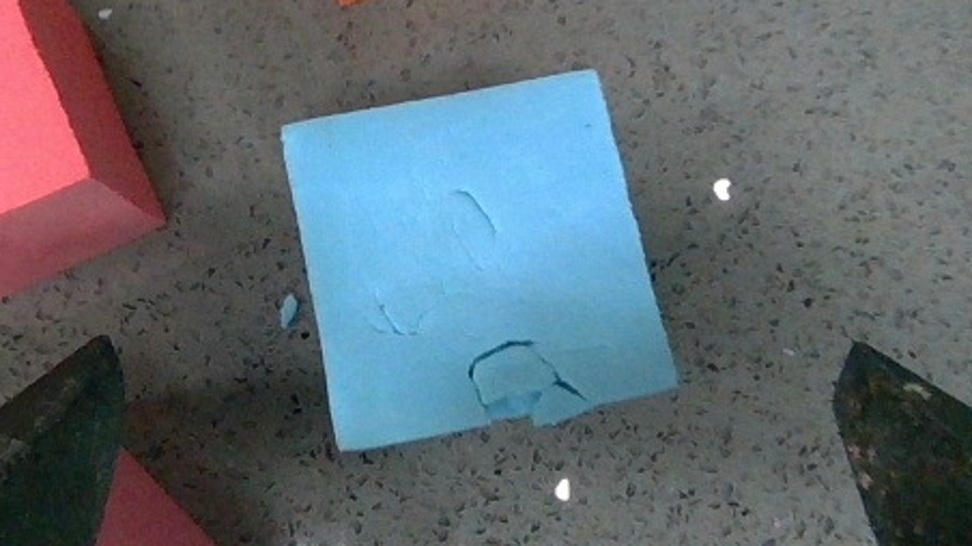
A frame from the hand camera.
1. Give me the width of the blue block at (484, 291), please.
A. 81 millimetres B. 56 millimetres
B
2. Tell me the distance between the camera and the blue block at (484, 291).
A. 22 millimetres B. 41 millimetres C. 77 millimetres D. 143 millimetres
D
